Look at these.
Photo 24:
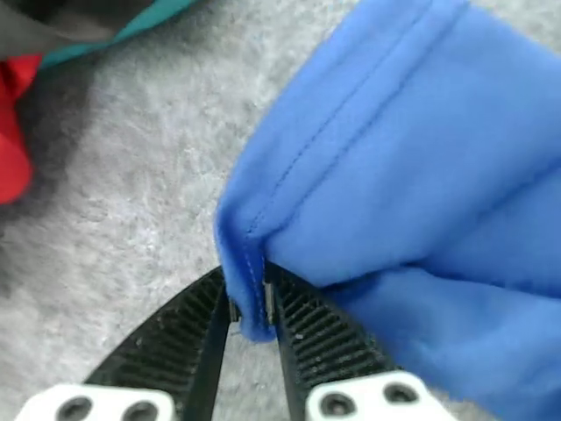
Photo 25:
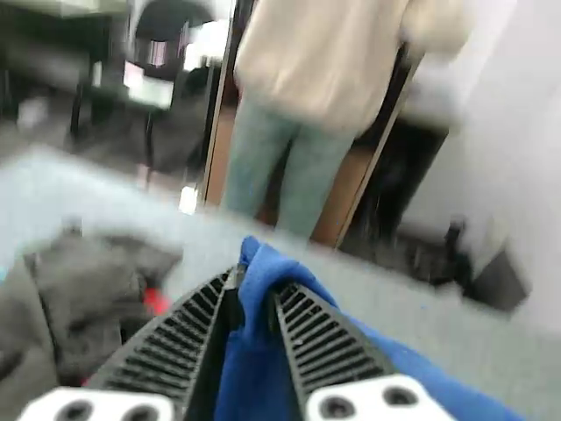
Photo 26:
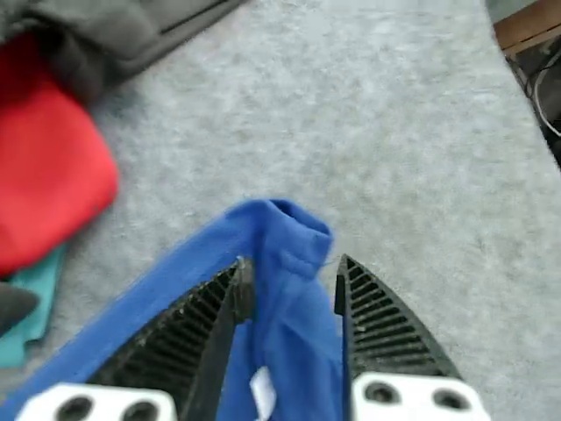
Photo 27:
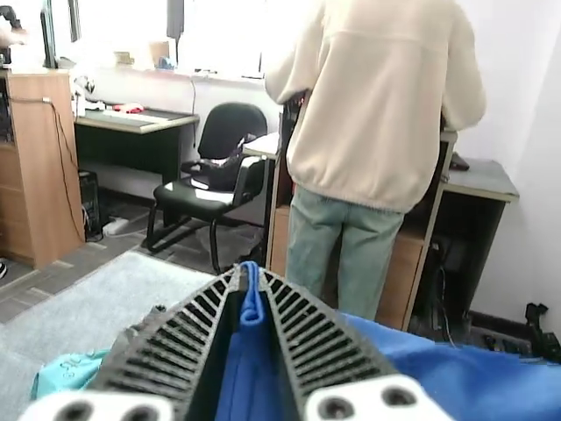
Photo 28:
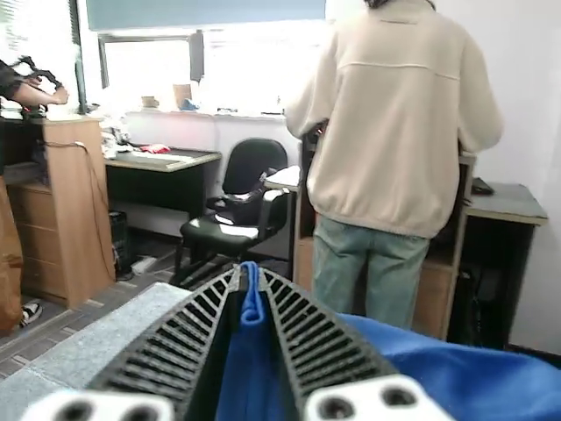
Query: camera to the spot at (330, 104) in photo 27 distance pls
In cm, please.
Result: 106.2 cm.
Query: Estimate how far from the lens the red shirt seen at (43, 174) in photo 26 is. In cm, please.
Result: 12.7 cm.
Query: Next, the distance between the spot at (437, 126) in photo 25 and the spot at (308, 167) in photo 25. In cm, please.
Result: 87.4 cm.
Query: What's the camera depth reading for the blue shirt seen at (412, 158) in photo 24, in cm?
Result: 10.9 cm.
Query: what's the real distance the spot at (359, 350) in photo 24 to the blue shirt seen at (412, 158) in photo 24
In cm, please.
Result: 5.3 cm.
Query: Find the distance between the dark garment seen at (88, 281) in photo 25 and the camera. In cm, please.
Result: 38.0 cm.
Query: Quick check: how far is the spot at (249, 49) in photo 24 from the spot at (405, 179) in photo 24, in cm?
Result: 5.9 cm.
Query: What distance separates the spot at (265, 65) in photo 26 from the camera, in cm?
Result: 17.8 cm.
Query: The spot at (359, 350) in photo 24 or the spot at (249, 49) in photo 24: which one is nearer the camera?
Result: The spot at (359, 350) in photo 24.
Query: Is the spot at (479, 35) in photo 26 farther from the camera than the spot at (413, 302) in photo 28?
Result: Nope.
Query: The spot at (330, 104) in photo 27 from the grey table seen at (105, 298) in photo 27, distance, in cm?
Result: 72.2 cm.
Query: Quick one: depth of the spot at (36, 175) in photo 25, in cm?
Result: 58.1 cm.
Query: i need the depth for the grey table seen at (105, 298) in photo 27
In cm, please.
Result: 66.9 cm.
